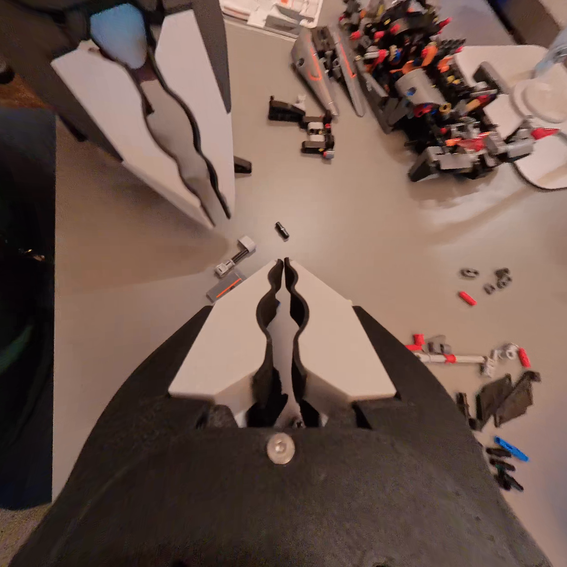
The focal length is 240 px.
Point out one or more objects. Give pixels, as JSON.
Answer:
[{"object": "grey orange-striped tile", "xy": [225, 288]}]

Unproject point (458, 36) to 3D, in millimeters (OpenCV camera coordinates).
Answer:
(243, -344, 331)

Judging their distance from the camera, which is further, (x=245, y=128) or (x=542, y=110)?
(x=542, y=110)

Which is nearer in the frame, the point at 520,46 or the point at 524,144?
the point at 524,144

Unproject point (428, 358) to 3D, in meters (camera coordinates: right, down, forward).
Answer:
(0.114, 0.059, 0.187)

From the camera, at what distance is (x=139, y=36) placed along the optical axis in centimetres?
12.0

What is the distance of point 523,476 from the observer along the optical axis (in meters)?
0.176

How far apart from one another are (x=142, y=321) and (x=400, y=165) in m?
0.284

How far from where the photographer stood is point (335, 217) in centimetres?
22.2

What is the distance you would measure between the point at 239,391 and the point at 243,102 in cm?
28.7

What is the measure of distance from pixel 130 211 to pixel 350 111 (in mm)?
250

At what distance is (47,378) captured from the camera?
0.728 ft

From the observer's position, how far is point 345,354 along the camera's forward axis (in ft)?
0.245

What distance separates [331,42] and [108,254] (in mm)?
319

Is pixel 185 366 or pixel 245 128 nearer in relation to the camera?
pixel 185 366

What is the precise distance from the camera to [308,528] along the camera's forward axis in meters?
0.040

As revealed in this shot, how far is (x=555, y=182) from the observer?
0.266 m

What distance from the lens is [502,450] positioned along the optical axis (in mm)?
177
